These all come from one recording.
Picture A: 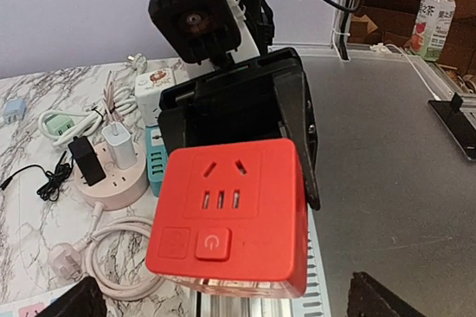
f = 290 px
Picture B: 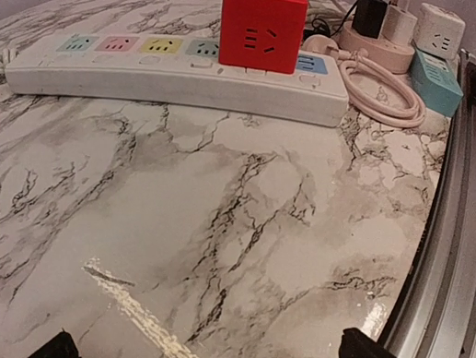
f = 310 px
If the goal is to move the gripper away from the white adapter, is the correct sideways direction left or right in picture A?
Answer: right
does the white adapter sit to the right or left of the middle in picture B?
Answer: right
